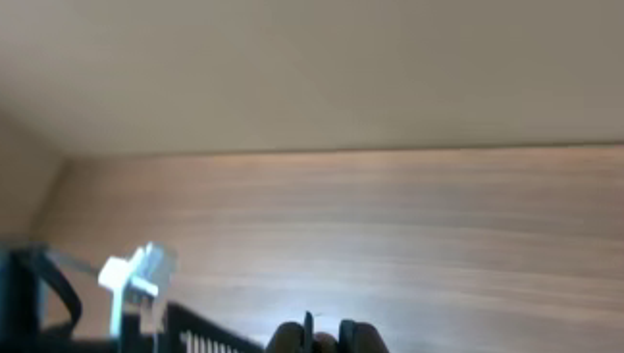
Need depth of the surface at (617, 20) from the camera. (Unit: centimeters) 46.5 cm
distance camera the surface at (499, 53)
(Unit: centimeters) 54.2 cm
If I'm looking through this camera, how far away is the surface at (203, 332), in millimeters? 446 mm
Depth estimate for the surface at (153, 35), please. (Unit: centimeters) 69.4 cm
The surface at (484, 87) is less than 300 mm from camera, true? no
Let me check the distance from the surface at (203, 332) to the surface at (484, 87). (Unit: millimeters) 342 mm
